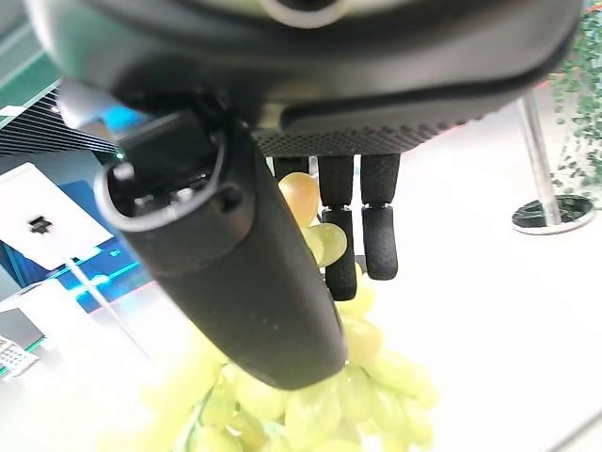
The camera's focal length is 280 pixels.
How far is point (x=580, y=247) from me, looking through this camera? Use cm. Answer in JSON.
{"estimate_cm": 93.9}
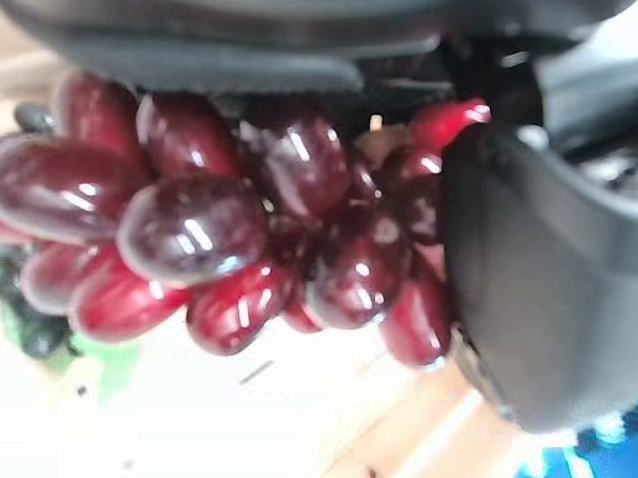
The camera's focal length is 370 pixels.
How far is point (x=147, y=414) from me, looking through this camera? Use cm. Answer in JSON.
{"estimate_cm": 26.3}
